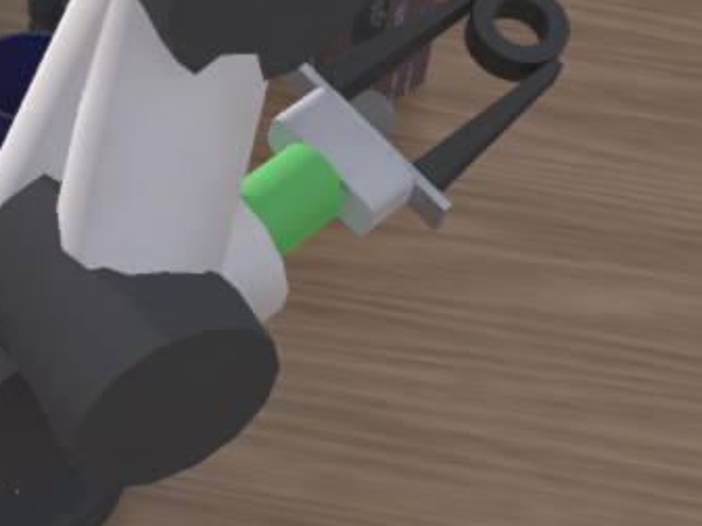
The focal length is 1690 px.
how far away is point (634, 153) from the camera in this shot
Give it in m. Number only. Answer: 1.205
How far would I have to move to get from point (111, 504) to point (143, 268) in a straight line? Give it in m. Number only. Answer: 0.241
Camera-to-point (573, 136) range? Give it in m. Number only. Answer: 1.209
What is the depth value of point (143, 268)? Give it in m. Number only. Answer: 0.750
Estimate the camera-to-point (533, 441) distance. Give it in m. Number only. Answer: 1.028
